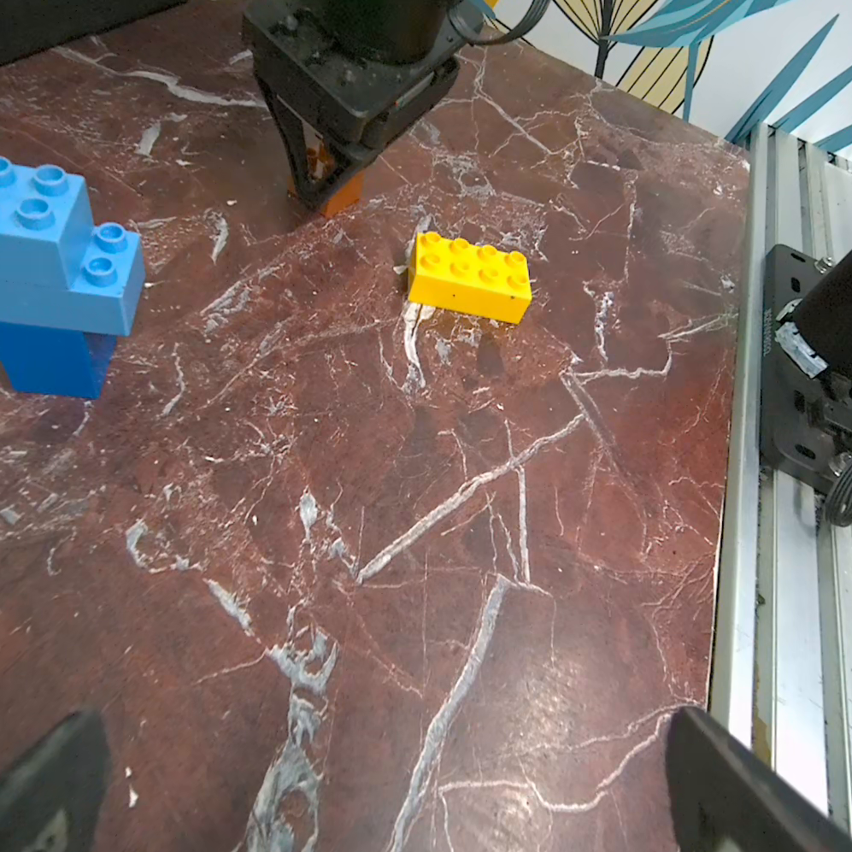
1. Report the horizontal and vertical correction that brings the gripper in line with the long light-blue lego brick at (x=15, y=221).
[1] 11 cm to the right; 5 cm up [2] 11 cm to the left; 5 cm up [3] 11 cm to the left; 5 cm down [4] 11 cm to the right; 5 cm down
[2] 11 cm to the left; 5 cm up
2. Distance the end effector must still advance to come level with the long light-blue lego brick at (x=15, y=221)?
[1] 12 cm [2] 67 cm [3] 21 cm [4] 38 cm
[1] 12 cm
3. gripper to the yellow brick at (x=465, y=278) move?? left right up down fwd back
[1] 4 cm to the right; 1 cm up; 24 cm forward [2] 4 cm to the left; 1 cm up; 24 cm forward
[1] 4 cm to the right; 1 cm up; 24 cm forward
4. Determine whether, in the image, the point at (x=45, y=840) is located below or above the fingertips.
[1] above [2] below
[2] below
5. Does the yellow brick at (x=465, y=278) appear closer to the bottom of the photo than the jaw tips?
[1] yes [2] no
[2] no
